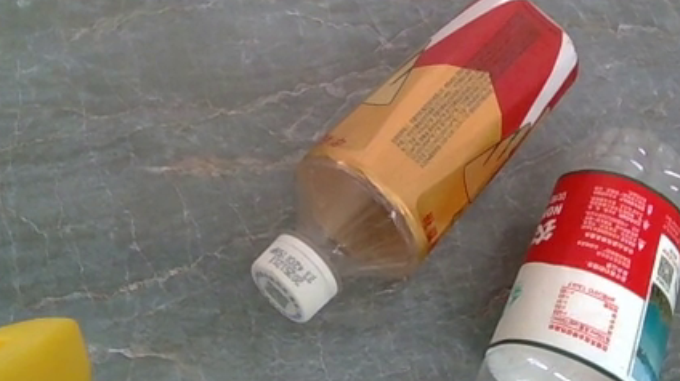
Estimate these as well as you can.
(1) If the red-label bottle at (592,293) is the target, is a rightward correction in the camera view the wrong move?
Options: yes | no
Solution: no
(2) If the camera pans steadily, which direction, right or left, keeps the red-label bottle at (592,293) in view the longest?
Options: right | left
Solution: right
